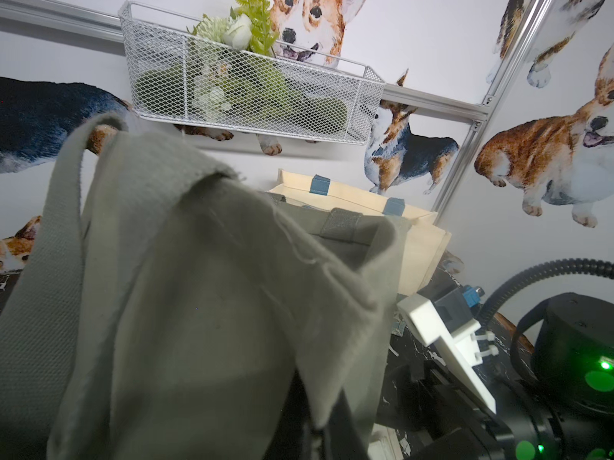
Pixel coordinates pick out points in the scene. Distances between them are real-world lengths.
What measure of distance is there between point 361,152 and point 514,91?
0.433 metres

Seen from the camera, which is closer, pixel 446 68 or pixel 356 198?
pixel 356 198

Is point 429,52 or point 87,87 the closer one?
point 87,87

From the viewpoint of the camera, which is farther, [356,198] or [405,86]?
[405,86]

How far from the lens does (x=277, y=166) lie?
0.594 meters

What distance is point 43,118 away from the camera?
415mm

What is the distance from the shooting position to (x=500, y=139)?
2.231 feet

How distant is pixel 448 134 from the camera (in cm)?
71.7

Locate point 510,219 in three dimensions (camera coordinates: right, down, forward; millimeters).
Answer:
(547, -26, 667)

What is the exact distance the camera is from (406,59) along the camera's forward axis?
56.3 centimetres

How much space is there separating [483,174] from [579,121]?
8.71 inches

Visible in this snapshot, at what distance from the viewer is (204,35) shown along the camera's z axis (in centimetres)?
33.8

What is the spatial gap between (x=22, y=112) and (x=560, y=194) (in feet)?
3.397

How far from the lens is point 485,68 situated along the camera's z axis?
2.096 feet

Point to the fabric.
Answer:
[196,298]

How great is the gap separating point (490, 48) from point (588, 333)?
71.8 cm

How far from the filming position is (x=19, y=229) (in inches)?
19.17

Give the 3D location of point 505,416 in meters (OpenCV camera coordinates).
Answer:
(0.152, 0.133, 0.192)
